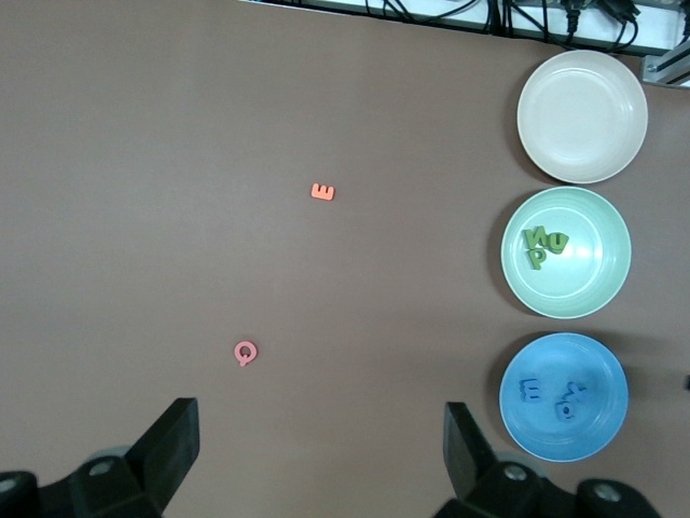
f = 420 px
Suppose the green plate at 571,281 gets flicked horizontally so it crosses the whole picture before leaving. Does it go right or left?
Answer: left
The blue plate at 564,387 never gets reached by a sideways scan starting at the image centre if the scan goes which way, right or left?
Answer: left
